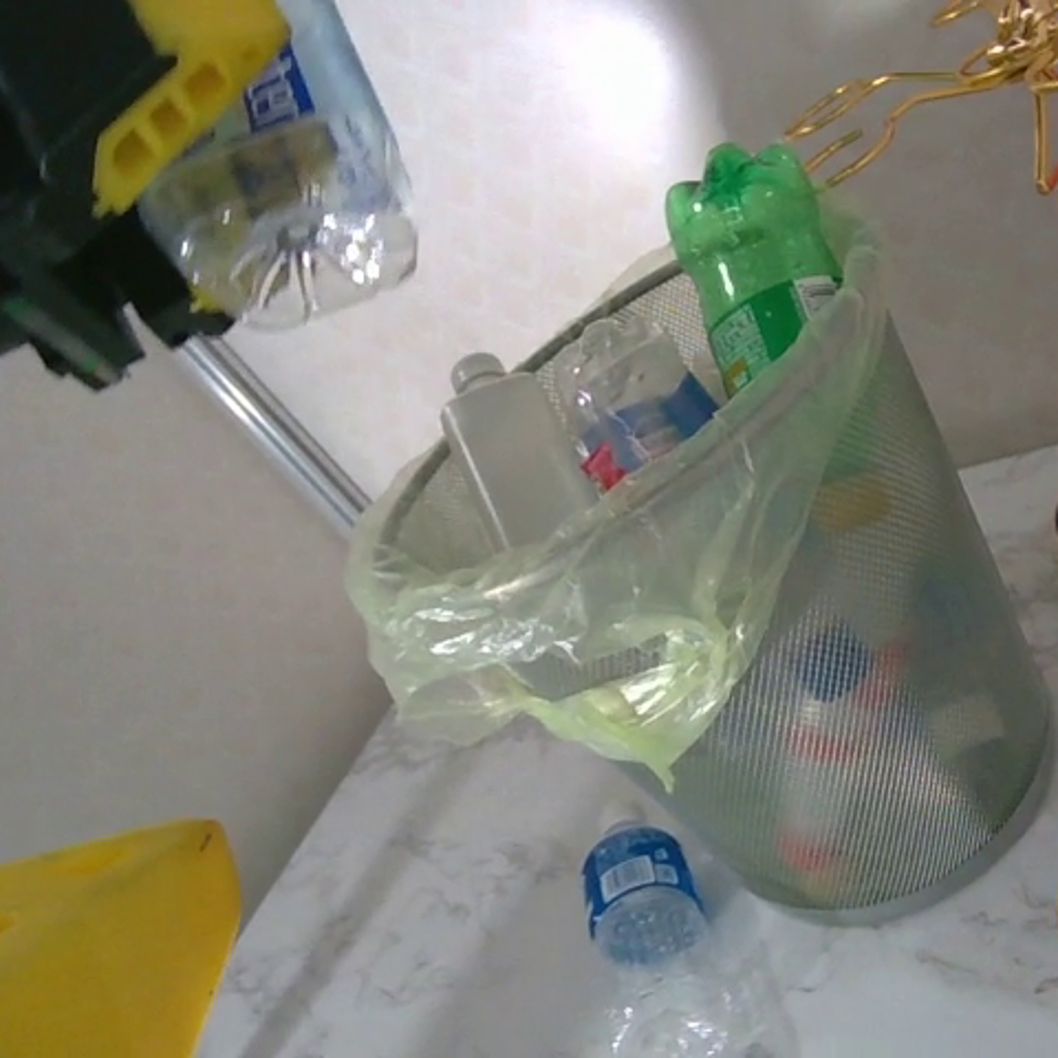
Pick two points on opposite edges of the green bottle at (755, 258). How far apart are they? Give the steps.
Actual size ≈ 5.5 cm
Edges: (695, 281), (825, 233)
Apparent size = √((825 − 695)² + (281 − 233)²) = 139 px
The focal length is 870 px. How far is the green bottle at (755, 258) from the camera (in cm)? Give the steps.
Depth = focal length × actual size / apparent size = 870 × 5.5 / 139 = 34.4 cm
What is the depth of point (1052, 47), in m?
0.38
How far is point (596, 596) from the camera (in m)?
0.28
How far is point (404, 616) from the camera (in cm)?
31.9
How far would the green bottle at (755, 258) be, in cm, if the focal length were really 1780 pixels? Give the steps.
Depth = focal length × actual size / apparent size = 1780 × 5.5 / 139 = 70.4 cm
